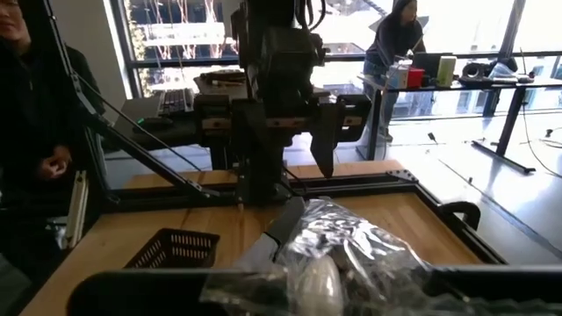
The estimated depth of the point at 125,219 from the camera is 0.61 meters.
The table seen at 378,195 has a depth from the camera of 0.69 meters.
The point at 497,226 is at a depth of 1.88 meters.
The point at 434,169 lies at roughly 2.64 meters from the camera.
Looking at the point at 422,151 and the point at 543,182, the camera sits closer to the point at 543,182.
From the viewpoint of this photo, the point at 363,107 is 0.31 meters away.
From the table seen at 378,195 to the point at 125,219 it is 0.57 meters.
